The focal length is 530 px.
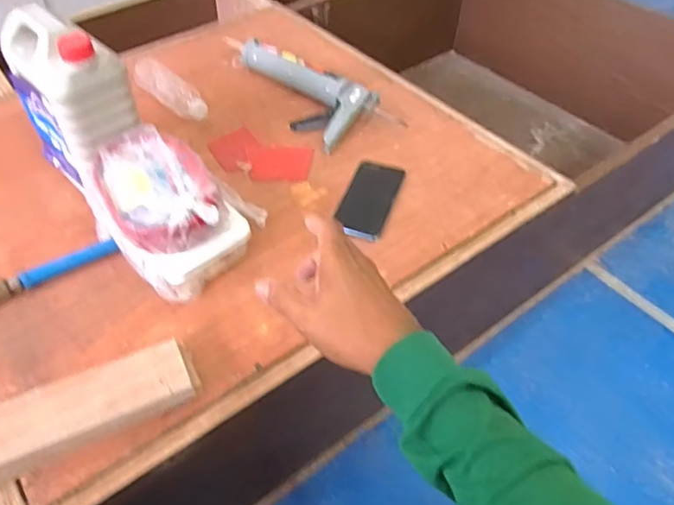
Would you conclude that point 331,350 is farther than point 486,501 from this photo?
Yes

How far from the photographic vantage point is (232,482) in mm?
805

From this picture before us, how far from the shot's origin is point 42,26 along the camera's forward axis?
0.630 meters

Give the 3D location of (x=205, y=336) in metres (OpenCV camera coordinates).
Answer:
(-0.162, 0.102, 0.633)

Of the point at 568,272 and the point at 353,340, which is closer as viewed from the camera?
the point at 353,340

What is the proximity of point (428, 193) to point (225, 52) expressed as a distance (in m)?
0.517

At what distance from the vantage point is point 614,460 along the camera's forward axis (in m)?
0.906

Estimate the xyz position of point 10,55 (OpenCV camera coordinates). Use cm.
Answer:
(-42.7, -25.6, 67.1)

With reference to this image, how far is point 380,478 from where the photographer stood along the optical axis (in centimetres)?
83.5

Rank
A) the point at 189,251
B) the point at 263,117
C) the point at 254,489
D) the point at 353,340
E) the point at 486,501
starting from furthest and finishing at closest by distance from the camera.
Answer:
the point at 263,117 → the point at 254,489 → the point at 189,251 → the point at 353,340 → the point at 486,501

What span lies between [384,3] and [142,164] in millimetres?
1014

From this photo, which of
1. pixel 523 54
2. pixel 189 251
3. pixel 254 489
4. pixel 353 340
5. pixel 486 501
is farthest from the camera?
pixel 523 54

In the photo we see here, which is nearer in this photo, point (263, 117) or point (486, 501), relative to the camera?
point (486, 501)

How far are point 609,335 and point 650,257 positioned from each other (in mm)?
252

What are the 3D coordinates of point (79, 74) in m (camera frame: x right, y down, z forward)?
(-0.305, -0.210, 0.613)

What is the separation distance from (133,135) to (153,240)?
164 millimetres

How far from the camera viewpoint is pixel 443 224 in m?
0.770

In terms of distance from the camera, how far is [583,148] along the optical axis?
4.369ft

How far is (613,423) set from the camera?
94.8 centimetres

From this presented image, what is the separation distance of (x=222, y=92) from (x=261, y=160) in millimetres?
196

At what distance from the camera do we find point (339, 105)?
90.1 cm

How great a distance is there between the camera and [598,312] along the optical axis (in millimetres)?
1079

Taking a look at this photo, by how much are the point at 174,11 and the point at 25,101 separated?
681 mm
